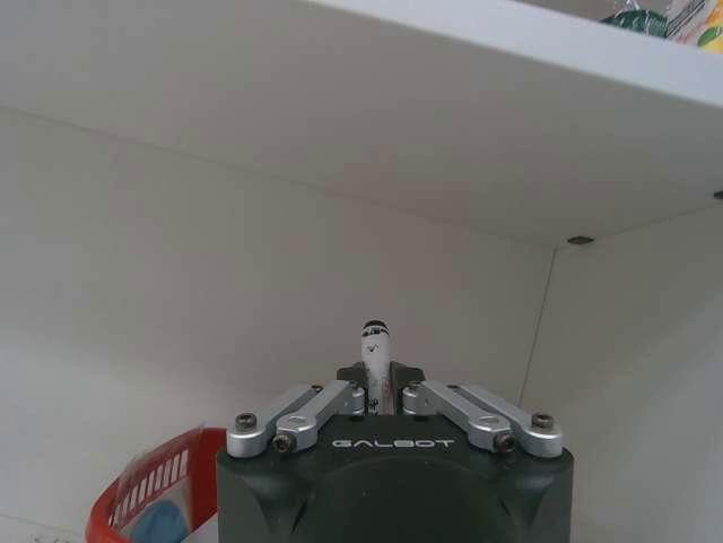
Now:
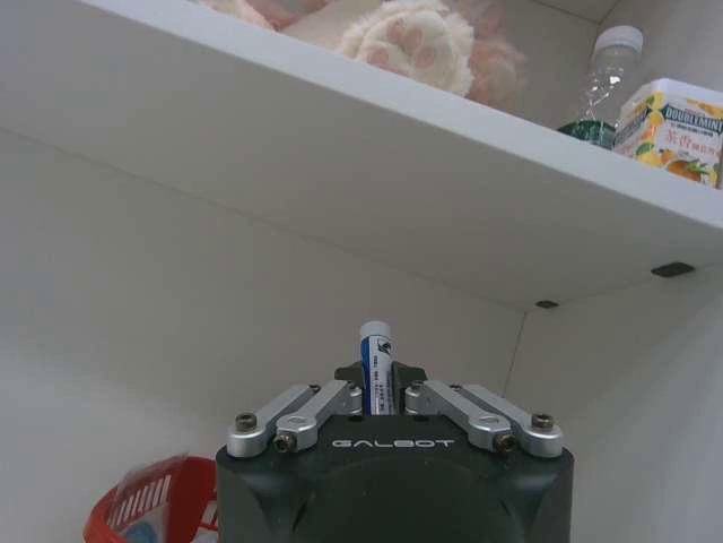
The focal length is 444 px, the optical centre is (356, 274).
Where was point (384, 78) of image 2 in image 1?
out of view
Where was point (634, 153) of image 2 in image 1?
[695, 43]
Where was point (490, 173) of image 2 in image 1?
[505, 91]
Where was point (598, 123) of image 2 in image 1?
[642, 13]
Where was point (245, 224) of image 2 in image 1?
[238, 179]
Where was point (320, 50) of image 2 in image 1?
out of view
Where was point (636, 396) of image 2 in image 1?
[693, 348]
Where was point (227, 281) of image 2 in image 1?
[226, 243]
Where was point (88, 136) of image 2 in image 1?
[49, 97]
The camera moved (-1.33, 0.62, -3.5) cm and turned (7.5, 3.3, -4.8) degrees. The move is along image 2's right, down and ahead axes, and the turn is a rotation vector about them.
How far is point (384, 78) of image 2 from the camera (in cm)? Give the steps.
Match in image 1: out of view, so can't triangulate
Depth by eye ≈ 18.7 cm
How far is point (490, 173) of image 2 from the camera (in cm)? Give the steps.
Match in image 1: (505, 91)
Lens distortion: small
Corrected for the turn = (505, 91) rotated by (-7.5, -3.3, 4.8) degrees = (483, 169)
Parallax in x = 483 - 490 = -7 px, too small to triangulate
Depth by eye ≈ 20.6 cm
